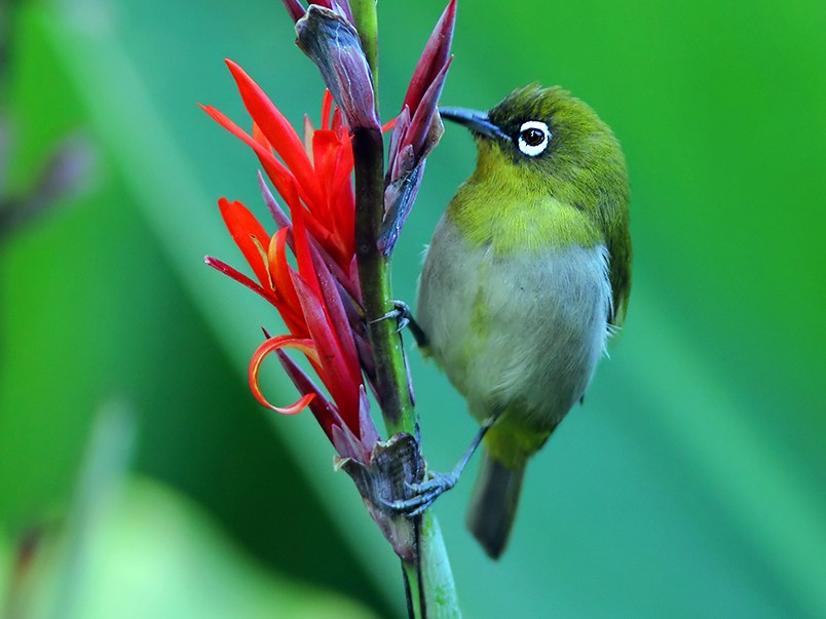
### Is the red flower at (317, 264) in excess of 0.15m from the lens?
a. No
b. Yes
b

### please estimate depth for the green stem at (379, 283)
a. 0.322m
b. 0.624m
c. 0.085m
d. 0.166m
a

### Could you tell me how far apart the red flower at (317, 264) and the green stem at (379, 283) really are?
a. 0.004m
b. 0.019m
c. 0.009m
b

